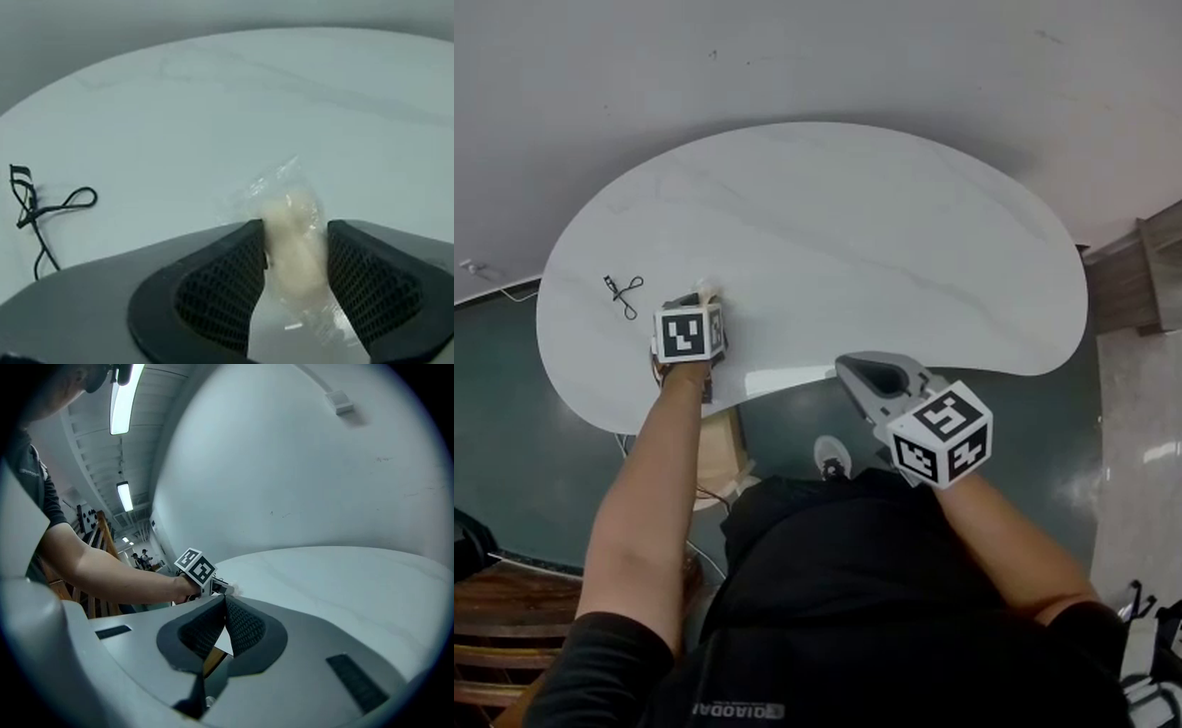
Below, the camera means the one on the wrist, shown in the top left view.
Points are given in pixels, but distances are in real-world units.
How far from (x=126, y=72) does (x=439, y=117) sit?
0.42m

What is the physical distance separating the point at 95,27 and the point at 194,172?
0.40 metres

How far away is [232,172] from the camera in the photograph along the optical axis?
0.19 m

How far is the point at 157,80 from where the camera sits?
287 mm

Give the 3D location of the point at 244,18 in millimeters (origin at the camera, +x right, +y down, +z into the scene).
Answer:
(18, -295, 354)

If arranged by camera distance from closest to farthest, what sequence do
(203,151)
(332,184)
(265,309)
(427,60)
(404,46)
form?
(265,309), (332,184), (203,151), (427,60), (404,46)

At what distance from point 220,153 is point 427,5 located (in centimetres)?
55.6

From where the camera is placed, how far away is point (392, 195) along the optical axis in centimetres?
15.6

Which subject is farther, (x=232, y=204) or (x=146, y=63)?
(x=146, y=63)

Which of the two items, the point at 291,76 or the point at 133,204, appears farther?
the point at 291,76

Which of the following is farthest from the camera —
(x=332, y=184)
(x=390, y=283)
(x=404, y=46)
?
(x=404, y=46)

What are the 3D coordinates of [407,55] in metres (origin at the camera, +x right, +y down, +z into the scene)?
(0.304, -0.204, 0.270)

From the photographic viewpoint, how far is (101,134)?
239mm

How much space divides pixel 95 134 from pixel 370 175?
272mm

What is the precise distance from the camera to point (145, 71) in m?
0.30

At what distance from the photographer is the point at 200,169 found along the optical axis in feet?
0.66

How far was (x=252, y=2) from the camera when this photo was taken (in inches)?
12.85

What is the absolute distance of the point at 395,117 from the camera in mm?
199

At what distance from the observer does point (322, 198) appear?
16.8 centimetres

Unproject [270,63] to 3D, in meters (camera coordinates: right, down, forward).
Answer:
(0.055, -0.162, 0.284)

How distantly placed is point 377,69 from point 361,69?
27mm

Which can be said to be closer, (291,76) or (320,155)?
(320,155)

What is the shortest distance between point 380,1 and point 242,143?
0.43 meters
